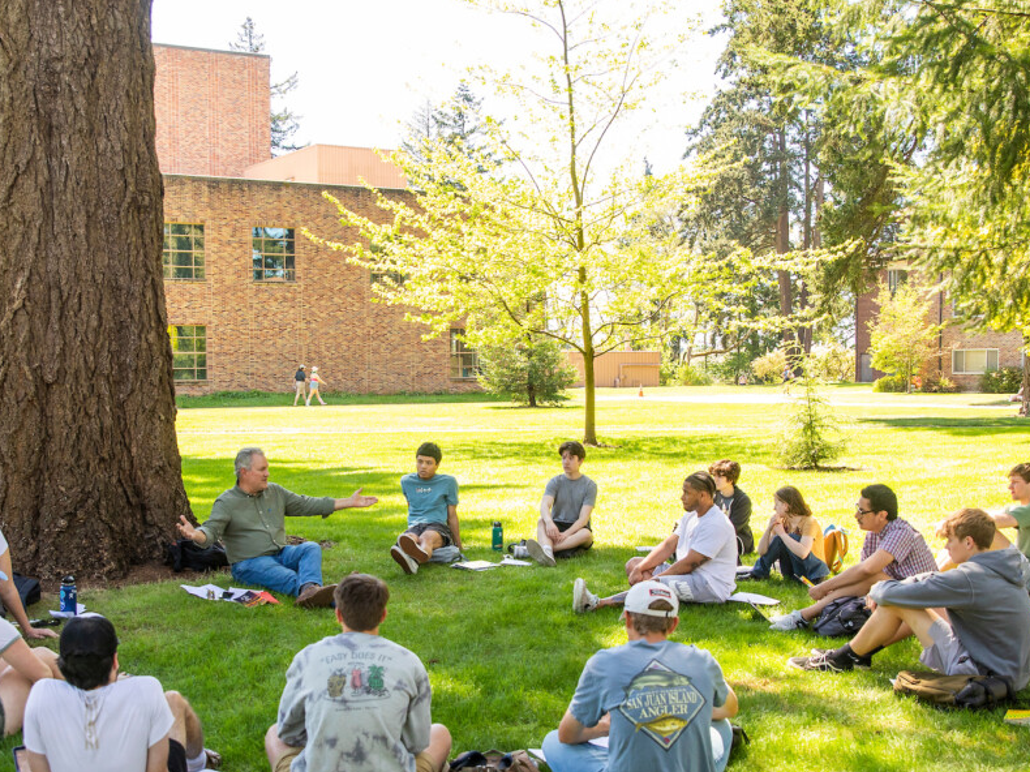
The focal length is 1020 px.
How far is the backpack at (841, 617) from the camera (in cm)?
659.0
